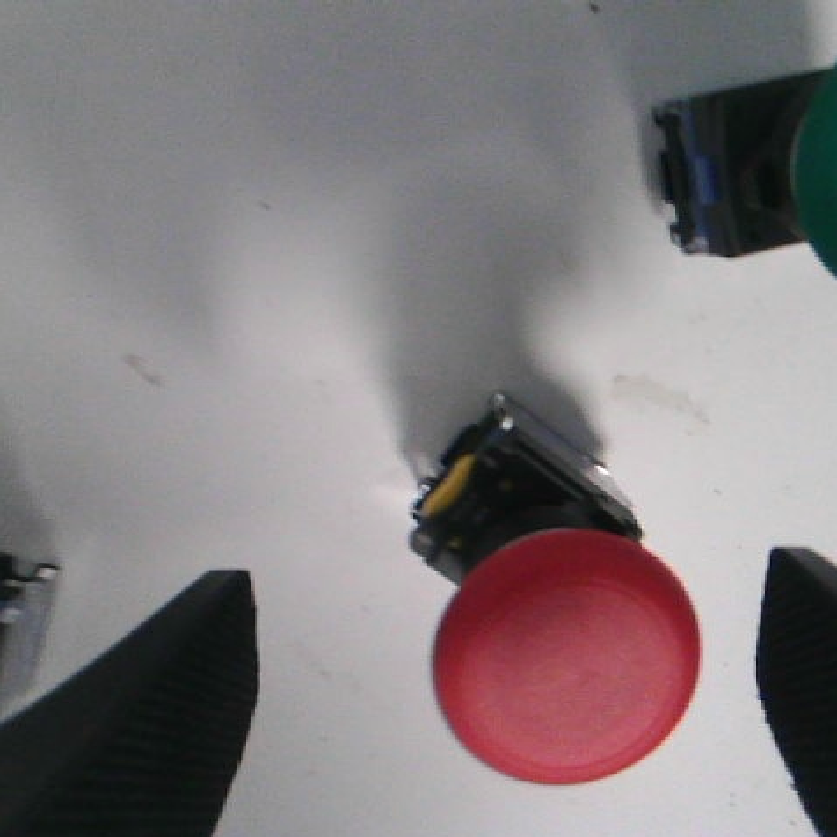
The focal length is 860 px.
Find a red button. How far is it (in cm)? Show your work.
Location: (570, 640)
Edges: (435, 656), (698, 656)
Size in the image = 698 - 435 = 263 px
Actual size ≈ 4.0 cm
Depth = focal length × actual size / size in the image = 860 × 4.0 / 263 = 13.1 cm
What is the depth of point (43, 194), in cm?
17.8
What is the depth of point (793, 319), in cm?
20.1
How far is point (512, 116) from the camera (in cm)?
18.4
